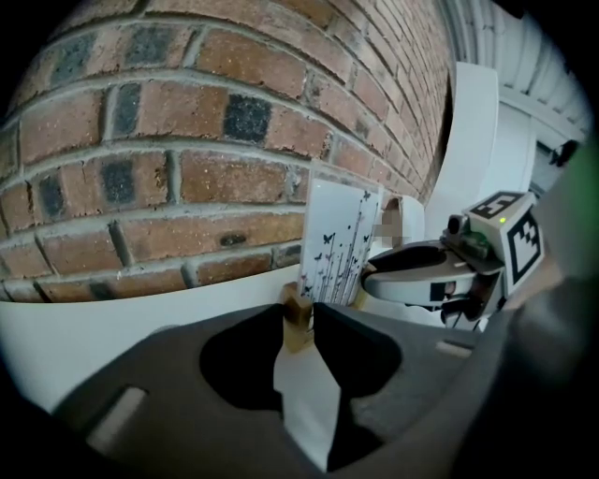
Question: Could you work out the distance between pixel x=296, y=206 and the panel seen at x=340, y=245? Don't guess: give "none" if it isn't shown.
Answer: 101 mm.

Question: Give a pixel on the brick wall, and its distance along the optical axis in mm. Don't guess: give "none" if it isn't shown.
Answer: x=187, y=140, 84 mm

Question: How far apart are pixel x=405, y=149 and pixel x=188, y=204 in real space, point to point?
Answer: 495 mm.

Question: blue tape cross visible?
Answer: No.

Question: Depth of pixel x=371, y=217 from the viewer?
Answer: 116 mm.

